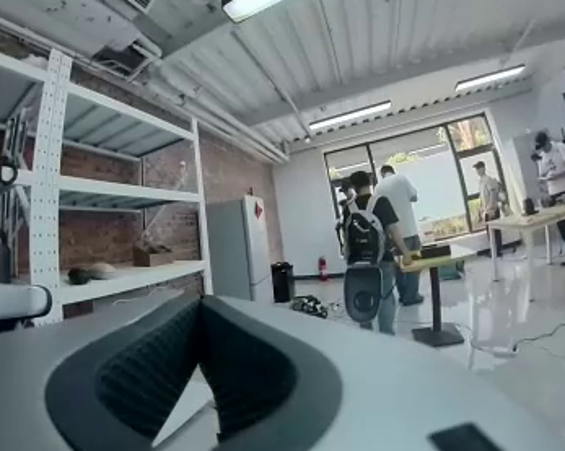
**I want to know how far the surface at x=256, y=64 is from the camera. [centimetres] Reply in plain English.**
Seen from the camera, the surface at x=256, y=64 lies at a depth of 228.2 cm.

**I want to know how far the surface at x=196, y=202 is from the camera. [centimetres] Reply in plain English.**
Seen from the camera, the surface at x=196, y=202 lies at a depth of 143.2 cm.

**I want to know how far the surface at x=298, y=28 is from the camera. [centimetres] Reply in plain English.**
Seen from the camera, the surface at x=298, y=28 lies at a depth of 186.2 cm.

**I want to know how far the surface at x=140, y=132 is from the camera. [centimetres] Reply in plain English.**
Seen from the camera, the surface at x=140, y=132 lies at a depth of 123.4 cm.

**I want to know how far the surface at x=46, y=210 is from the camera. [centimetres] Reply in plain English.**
Seen from the camera, the surface at x=46, y=210 lies at a depth of 57.7 cm.

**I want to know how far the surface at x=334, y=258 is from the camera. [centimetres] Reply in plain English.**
Seen from the camera, the surface at x=334, y=258 lies at a depth of 511.9 cm.

